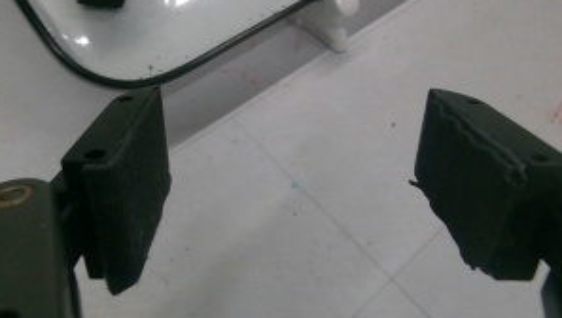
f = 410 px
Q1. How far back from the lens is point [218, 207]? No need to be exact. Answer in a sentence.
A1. I'd estimate 6 in.

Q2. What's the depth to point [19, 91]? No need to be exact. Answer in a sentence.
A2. I'd say 7 in.

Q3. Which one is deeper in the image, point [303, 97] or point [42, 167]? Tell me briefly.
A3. Farther: point [303, 97]

